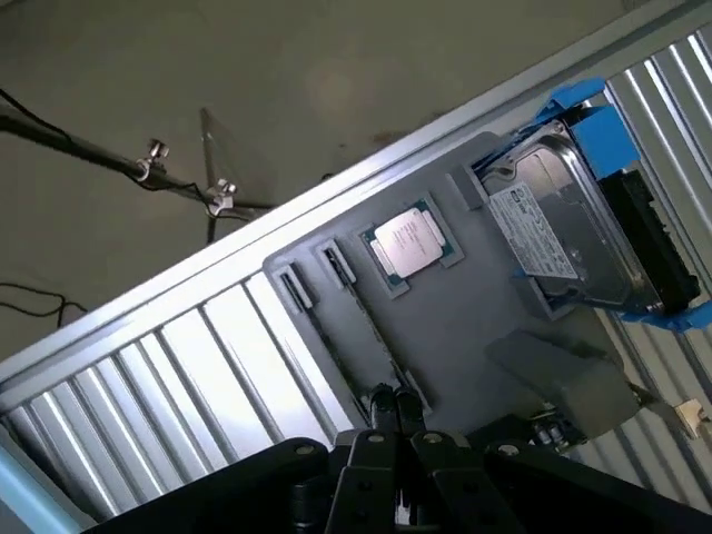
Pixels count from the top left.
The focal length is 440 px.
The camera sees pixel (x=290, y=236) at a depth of 34.2 cm.
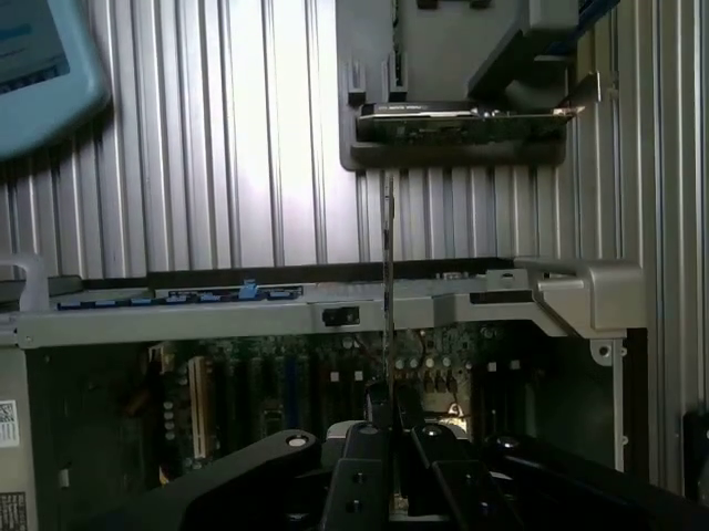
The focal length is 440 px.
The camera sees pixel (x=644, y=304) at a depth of 24.0 cm.
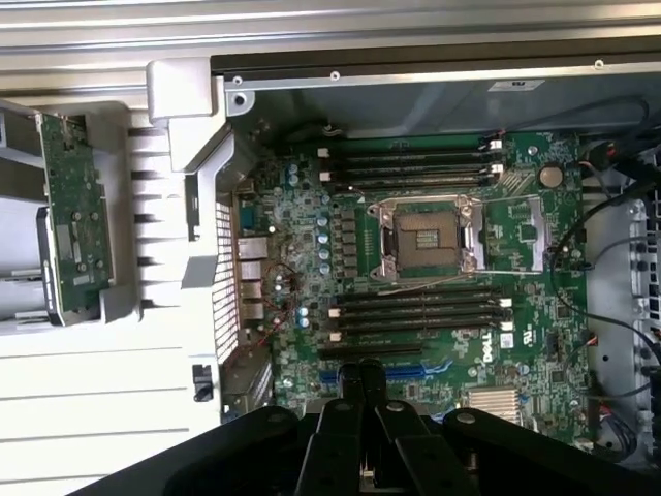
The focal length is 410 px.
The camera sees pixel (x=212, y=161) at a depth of 22.5 cm.
